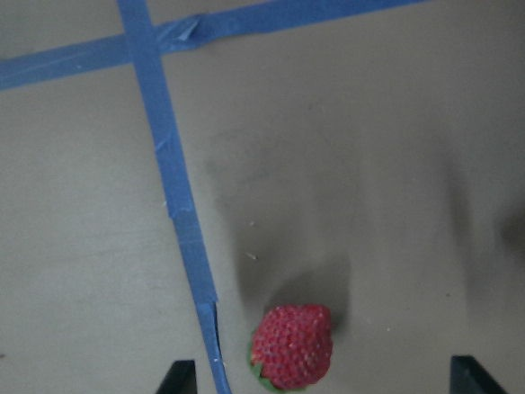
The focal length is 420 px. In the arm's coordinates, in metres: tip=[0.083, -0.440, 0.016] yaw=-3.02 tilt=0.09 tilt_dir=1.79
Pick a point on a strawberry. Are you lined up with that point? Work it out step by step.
Strawberry: at (290, 348)
Spot straight below the gripper: (320, 367)
Error right in the picture ≈ -0.012 m
Error up in the picture ≈ 0.012 m
Picture right, in the arm's axes = (cos(yaw), sin(yaw)) = (cos(-3.02), sin(-3.02)) = (-0.993, -0.121)
Picture up, in the arm's axes = (-sin(yaw), cos(yaw)) = (0.121, -0.993)
Move = error right × picture right + error up × picture up = -0.012 × (-0.993, -0.121) + 0.012 × (0.121, -0.993) = (0.013, -0.010) m
Target = tip + move = (0.083, -0.440) + (0.013, -0.010) = (0.096, -0.450) m
Length of the move = √(0.013² + (-0.010)²) = 0.016 m
Lined up (within 0.02 m)? 0.016 < 0.02, so yes
